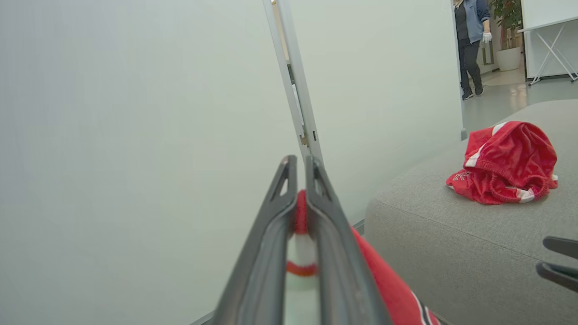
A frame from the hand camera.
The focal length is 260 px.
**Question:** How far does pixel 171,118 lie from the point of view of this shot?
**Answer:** around 665 mm

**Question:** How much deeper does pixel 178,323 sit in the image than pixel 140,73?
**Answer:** around 126 mm

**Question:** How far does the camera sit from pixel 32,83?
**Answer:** around 515 mm

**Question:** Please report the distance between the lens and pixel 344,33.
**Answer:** around 886 mm

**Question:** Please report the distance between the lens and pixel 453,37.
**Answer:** around 1180 mm

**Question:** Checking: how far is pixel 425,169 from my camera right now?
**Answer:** around 688 mm

